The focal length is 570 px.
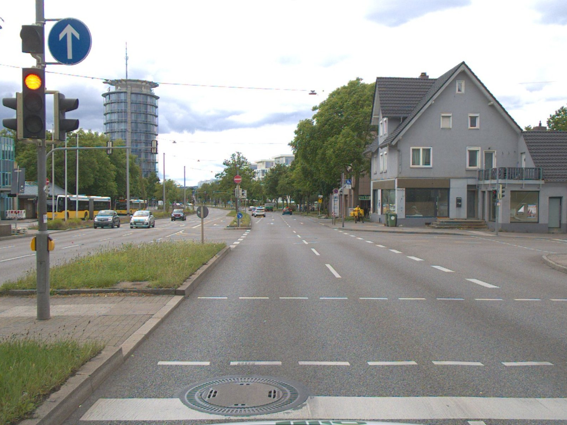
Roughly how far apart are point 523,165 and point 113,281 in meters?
39.9

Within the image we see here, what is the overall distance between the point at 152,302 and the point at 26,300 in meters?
2.04

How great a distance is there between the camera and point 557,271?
15.0 meters

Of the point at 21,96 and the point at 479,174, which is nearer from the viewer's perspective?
the point at 21,96

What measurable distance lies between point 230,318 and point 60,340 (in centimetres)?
274

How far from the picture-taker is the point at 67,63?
759 cm

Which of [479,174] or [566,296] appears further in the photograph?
[479,174]

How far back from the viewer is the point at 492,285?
38.6 feet

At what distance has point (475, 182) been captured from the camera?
43.8 m

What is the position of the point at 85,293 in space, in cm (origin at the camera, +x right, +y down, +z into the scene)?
(-333, 129, 970)

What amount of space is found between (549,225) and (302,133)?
29.4 m

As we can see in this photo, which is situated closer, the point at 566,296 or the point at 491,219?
the point at 566,296

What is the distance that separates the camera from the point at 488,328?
295 inches

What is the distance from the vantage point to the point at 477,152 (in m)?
44.0

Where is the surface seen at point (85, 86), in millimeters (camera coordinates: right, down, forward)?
(-2663, -1619, 7744)

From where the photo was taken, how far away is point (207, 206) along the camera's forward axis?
64.5 feet

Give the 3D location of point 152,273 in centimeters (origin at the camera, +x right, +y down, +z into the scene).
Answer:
(-246, 110, 1083)

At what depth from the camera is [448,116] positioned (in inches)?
1720

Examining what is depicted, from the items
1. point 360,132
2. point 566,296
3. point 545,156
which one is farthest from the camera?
point 360,132

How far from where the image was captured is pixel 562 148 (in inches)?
1653

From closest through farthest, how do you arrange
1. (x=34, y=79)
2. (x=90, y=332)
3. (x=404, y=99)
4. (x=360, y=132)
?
1. (x=90, y=332)
2. (x=34, y=79)
3. (x=404, y=99)
4. (x=360, y=132)

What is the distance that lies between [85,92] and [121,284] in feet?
12.5

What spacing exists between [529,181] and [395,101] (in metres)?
12.9
